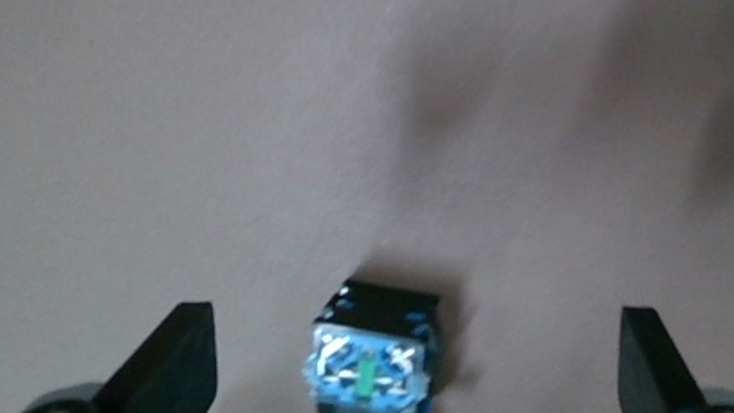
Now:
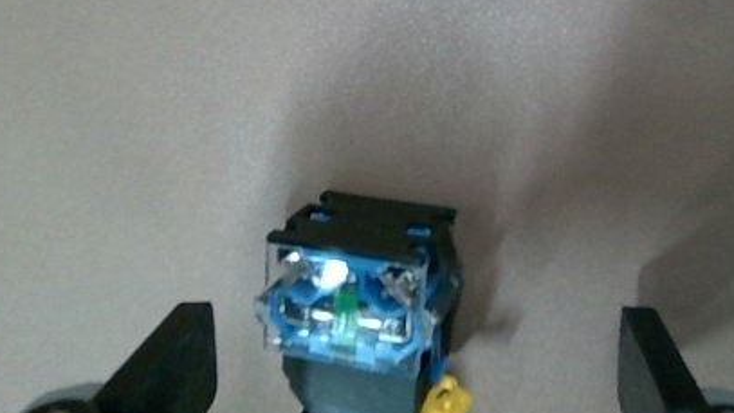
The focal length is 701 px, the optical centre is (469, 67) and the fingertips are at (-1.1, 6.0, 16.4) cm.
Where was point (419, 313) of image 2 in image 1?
[417, 376]
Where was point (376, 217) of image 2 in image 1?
[384, 304]
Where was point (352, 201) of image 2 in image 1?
[366, 289]
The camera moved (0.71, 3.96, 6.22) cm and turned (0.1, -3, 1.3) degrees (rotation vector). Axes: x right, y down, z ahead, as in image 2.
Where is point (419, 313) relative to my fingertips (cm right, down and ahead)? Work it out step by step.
Same point in image 1: (417, 376)
Lens distortion: small
Without the rotation = (417, 376) rotated by (-0.1, 3, -1.3) degrees = (461, 377)
Shift in y = 377 − 313 = 64 px
Pixels from centre = 377 − 67 = 310 px
Depth = (focal length × move down − pixels from centre × move ahead) / shift = (701 × 3.96 − 310 × 6.22) / 64 = (2775.96 − 1928.2) / 64 = 847.76 / 64 = 13.2 cm
Right of the camera = (x − centre x) × depth / focal length = (419 − 469) × 13.2 / 701 = -0.9 cm
Down from the camera = (y − centre y) × depth / focal length = (313 − 67) × 13.2 / 701 = 4.6 cm
From the fingertips = (right, down, depth) − fingertips = (-0.9, 4.6, 13.2) − (-1.1, 6.0, 16.4) = (0.2, -1.4, -3.2) cm
Between the fingers? maybe
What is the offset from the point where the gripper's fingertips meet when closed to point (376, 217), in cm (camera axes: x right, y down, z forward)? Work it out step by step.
Same point in image 1: (384, 304)
Lens distortion: small
Without the rotation = (384, 304) rotated by (-0.1, 3, -1.3) degrees = (426, 306)
Shift in y = 306 − 217 = 89 px
Pixels from centre = 306 − 67 = 239 px
Depth = (focal length × move down − pixels from centre × move ahead) / shift = (701 × 3.96 − 239 × 6.22) / 89 = (2775.96 − 1486.58) / 89 = 1289.38 / 89 = 14.5 cm
Right of the camera = (x − centre x) × depth / focal length = (376 − 469) × 14.5 / 701 = -1.9 cm
Down from the camera = (y − centre y) × depth / focal length = (217 − 67) × 14.5 / 701 = 3.1 cm
From the fingertips = (right, down, depth) − fingertips = (-1.9, 3.1, 14.5) − (-1.1, 6.0, 16.4) = (-0.8, -2.9, -1.9) cm
Between the fingers? no
